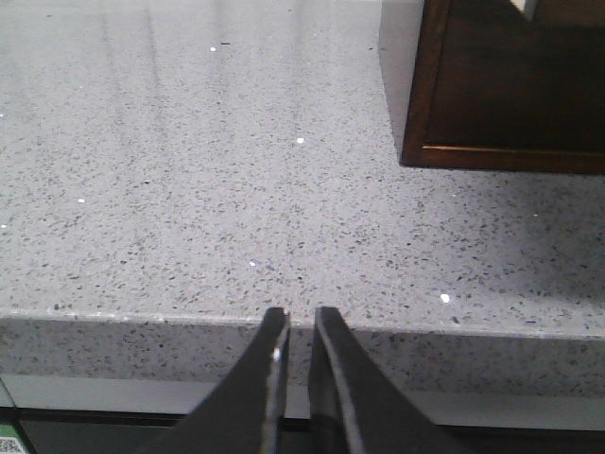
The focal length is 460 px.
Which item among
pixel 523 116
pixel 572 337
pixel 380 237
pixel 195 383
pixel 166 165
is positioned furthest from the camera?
pixel 166 165

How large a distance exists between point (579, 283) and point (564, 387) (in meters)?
0.044

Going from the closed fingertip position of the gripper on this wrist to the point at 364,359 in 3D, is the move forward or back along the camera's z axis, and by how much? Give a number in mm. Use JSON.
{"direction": "back", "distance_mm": 28}

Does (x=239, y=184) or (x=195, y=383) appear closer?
(x=195, y=383)

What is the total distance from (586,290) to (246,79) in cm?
31.9

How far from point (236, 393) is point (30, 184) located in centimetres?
25.0

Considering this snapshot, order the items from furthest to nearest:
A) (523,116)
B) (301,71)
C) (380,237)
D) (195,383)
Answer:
(301,71) → (523,116) → (380,237) → (195,383)

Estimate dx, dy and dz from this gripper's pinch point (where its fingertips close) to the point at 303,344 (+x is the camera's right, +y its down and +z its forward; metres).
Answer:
(0.001, 0.023, 0.075)

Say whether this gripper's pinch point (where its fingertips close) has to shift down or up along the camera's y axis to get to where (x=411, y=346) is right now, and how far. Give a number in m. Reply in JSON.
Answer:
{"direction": "down", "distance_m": 0.022}

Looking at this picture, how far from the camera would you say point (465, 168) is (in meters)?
0.285

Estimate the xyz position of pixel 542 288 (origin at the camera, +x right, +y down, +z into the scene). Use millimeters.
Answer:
(103, 34, 202)

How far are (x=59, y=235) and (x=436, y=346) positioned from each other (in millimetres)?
185

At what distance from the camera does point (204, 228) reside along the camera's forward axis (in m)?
0.238

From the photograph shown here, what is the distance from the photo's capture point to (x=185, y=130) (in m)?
0.333

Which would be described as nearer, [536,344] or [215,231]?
[536,344]

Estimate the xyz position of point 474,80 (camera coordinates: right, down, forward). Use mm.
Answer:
(93, -69, 256)

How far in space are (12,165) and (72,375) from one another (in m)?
0.152

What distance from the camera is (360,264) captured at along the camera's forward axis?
0.707 feet

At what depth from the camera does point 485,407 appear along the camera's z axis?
20.3 cm

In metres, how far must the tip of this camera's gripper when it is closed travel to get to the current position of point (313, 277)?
0.092

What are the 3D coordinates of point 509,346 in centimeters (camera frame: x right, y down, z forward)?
(8.0, 5.4, 18.4)

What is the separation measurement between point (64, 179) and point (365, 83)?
0.256 m

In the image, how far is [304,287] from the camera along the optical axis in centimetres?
20.4

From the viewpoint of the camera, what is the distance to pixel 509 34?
0.790 ft

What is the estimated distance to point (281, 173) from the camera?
284 millimetres

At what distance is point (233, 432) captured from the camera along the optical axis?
0.065m
